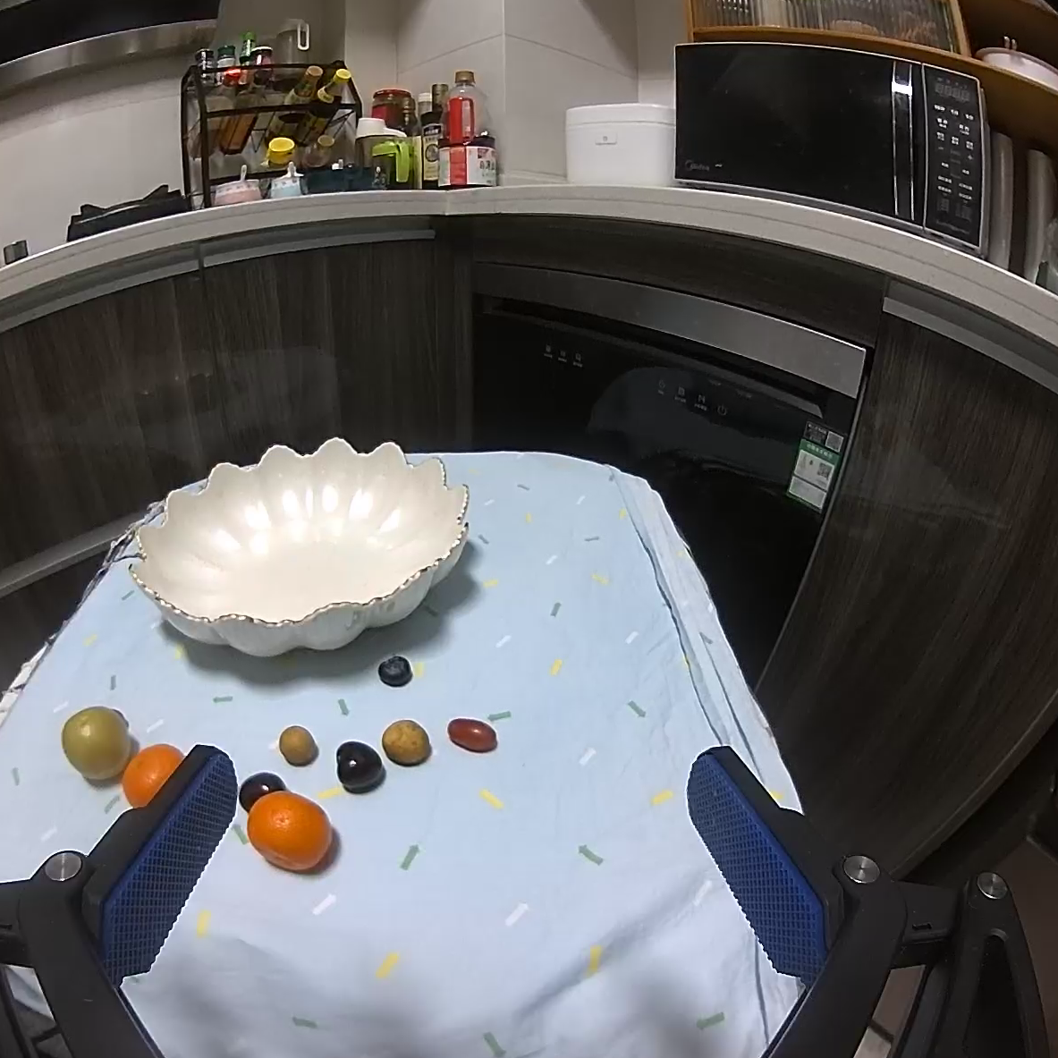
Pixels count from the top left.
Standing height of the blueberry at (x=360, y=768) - 19 mm
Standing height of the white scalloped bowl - 66 mm
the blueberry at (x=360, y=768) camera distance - 296 mm
